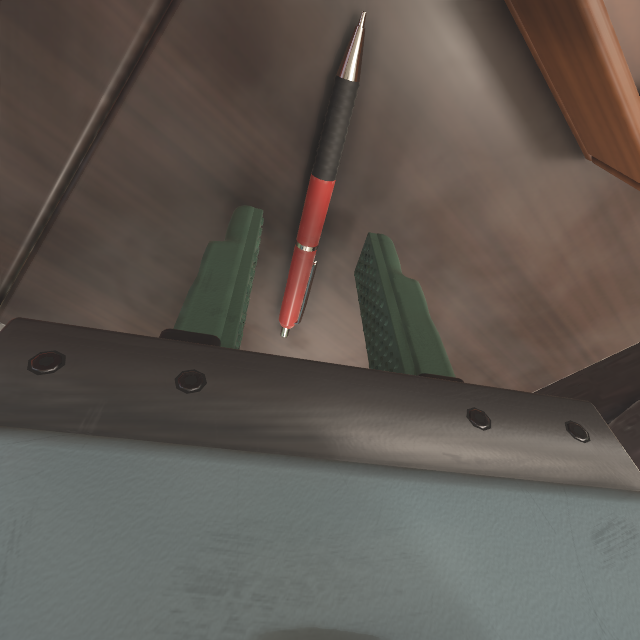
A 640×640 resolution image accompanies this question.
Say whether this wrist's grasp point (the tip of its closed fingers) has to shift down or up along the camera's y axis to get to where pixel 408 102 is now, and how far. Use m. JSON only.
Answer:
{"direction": "up", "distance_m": 0.049}

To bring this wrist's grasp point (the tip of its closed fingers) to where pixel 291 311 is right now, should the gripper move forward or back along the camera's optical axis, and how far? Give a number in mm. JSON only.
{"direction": "forward", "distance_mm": 39}

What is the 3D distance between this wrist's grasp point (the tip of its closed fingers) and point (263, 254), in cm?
3.7

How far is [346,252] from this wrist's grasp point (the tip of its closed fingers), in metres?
0.03

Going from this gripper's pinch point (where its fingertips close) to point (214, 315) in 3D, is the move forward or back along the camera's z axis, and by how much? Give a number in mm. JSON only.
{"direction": "back", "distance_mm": 60}

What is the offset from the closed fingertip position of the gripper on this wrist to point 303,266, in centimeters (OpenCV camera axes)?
(-0.4, 0.6, 2.2)

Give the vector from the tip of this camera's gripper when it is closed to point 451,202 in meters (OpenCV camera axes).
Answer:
(0.060, -0.020, 0.013)

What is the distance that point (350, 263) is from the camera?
0.18 meters

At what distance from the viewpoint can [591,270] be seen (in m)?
0.19

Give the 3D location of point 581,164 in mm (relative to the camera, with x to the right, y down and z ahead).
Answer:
(107, -64, 153)

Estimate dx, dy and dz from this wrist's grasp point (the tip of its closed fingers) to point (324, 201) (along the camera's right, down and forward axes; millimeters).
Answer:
(5, -17, 2)

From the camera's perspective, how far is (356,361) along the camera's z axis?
22.8cm

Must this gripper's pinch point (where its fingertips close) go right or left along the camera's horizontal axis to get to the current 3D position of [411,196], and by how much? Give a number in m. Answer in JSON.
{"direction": "right", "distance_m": 0.043}

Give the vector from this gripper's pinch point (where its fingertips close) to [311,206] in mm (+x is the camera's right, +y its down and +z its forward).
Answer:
(0, -15, 3)

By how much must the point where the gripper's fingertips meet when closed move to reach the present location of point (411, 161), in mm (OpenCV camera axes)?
(40, -33, 2)

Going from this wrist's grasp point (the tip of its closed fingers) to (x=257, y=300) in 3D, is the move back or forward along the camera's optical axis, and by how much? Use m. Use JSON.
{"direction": "forward", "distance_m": 0.047}

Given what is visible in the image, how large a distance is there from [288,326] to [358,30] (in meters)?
0.12

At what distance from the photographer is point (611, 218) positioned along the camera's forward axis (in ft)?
0.56
